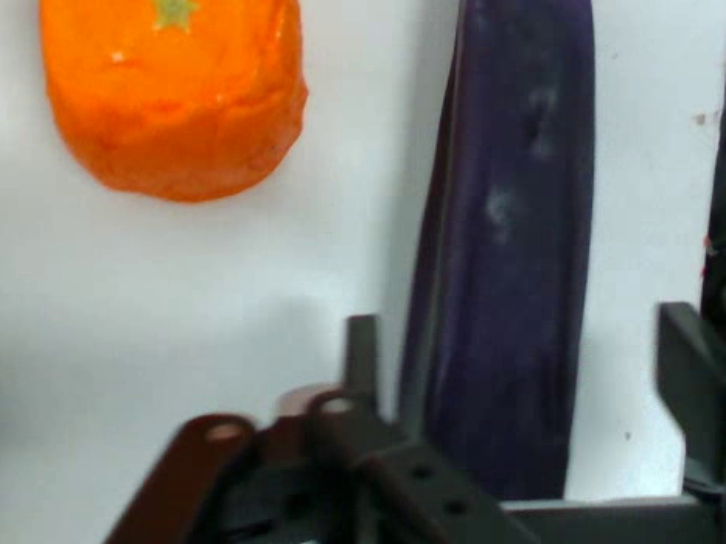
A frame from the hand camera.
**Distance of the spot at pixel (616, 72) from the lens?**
The camera is 24.2 centimetres from the spot at pixel (616, 72).

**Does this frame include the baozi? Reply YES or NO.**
NO.

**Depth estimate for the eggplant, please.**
Close to 21.3 centimetres.

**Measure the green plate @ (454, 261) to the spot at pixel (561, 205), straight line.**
I don't see the green plate anywhere in the frame.

